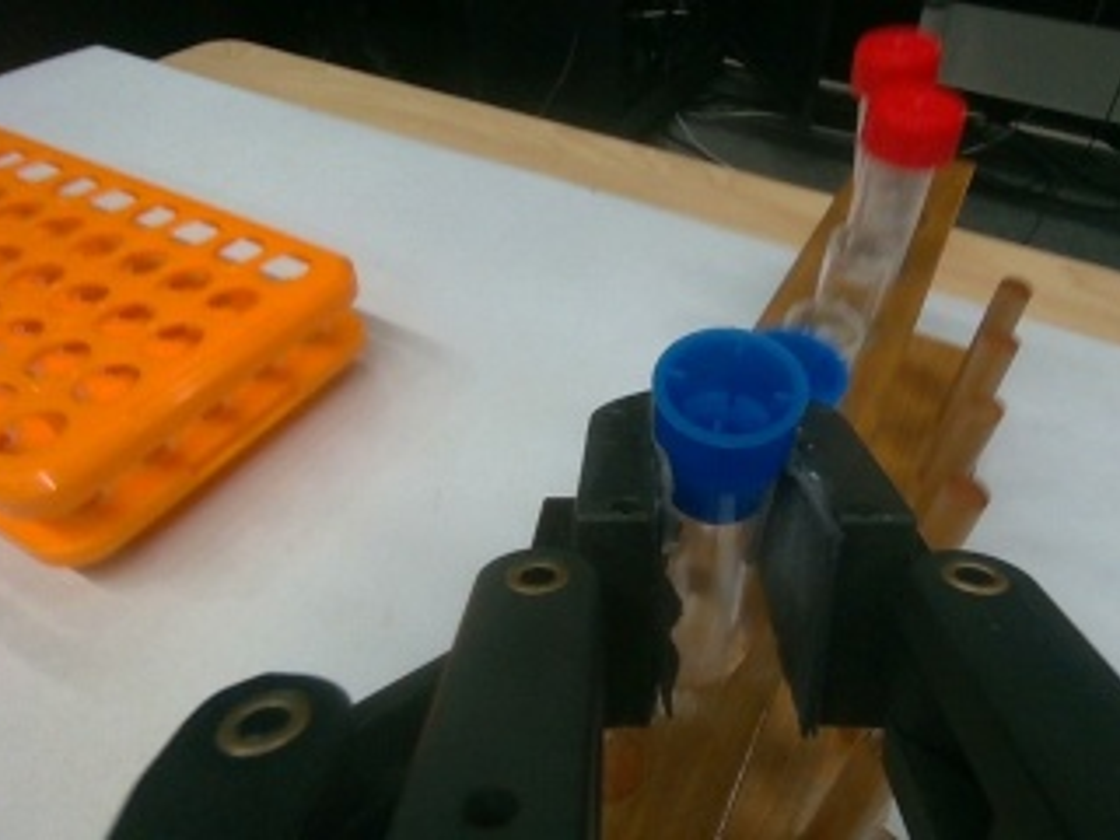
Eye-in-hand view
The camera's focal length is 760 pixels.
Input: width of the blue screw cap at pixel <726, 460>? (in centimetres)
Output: about 1.3 cm
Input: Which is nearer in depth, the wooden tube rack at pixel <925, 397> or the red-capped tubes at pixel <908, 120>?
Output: the red-capped tubes
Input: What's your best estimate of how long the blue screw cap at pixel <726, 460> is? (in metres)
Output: about 0.019 m
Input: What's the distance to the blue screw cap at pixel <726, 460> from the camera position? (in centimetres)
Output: about 7.1 cm
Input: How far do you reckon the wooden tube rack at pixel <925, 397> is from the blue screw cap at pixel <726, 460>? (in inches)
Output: about 8.6 in
